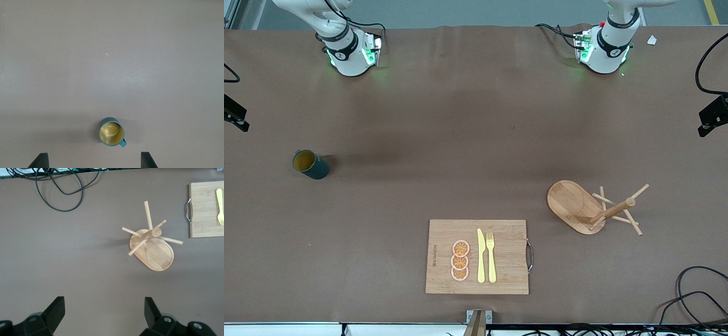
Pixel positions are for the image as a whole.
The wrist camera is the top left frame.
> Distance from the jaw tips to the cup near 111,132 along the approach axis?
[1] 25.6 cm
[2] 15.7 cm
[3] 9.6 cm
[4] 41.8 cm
[4]
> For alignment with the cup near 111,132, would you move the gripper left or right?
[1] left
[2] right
[2]
